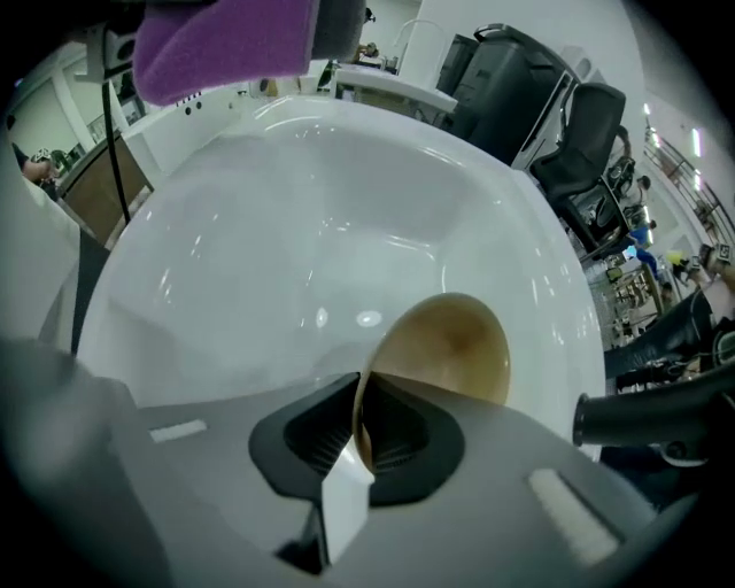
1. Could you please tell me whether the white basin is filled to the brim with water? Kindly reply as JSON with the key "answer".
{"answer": "no"}
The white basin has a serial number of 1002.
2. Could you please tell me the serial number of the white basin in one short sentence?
The white basin's serial number is 1002.
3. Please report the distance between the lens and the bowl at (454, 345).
12 centimetres.
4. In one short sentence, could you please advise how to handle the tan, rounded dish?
Please grip it gently but firmly by its rim so that it doesn't slip or chip.
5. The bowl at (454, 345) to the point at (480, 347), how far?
2 centimetres.
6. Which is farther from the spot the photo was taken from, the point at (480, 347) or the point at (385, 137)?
The point at (385, 137).
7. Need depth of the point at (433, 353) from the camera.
12 centimetres.
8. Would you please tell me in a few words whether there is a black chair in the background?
Yes, there is.
